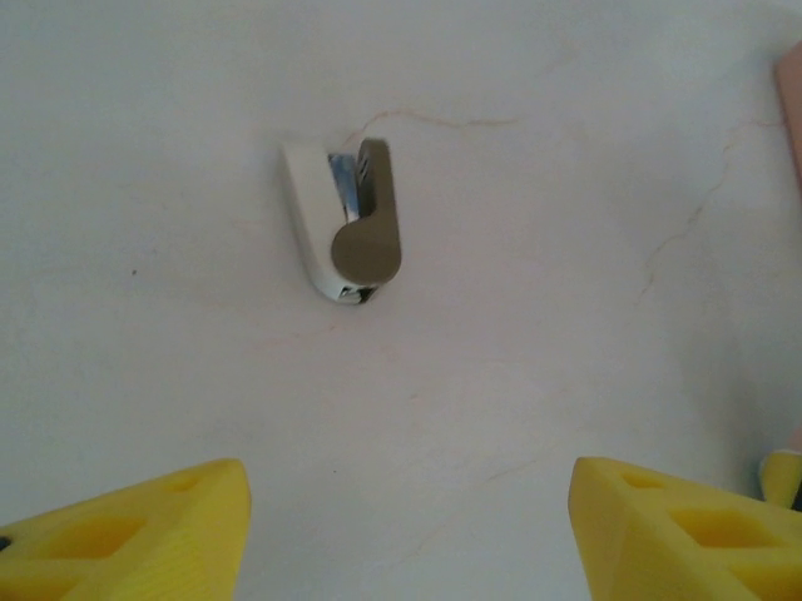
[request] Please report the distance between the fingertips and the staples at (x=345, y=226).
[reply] Looks like 0.107 m.
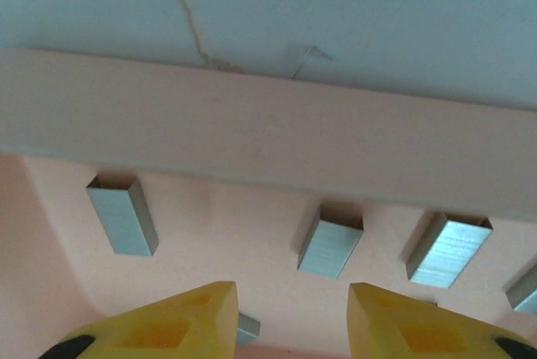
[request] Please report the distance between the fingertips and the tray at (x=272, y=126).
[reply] Looks like 0.051 m.
